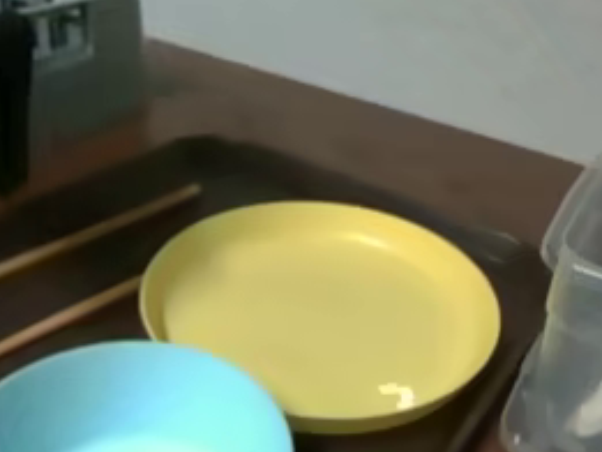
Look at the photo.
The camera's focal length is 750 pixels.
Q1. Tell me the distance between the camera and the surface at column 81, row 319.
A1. About 39.1 cm.

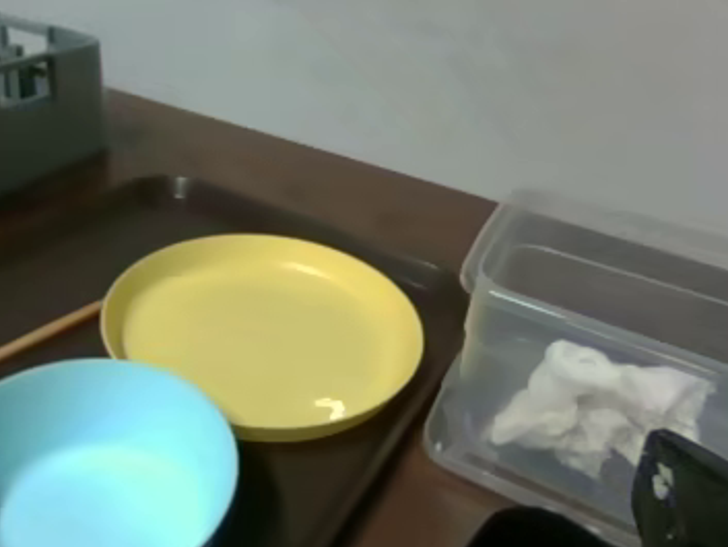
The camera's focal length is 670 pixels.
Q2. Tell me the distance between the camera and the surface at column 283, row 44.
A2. About 64.7 cm.

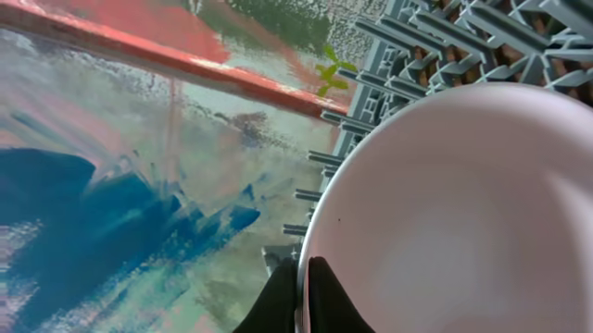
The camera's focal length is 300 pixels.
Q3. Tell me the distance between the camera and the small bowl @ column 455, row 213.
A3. About 13.6 cm.

